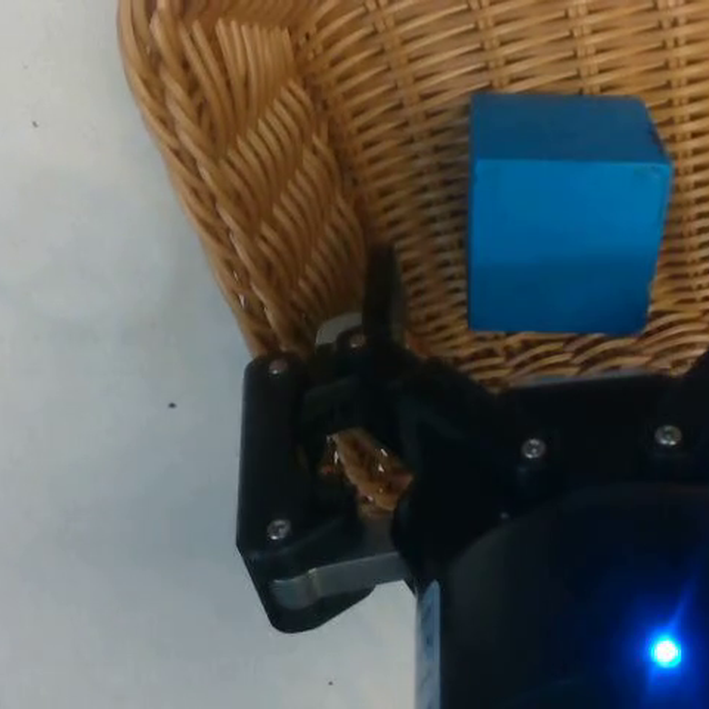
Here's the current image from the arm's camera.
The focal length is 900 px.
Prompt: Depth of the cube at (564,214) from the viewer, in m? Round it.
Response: 0.23 meters

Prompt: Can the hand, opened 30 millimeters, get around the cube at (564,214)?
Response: nope

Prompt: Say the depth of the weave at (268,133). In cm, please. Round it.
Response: 25 centimeters

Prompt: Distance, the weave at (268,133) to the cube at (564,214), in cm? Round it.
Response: 8 centimeters

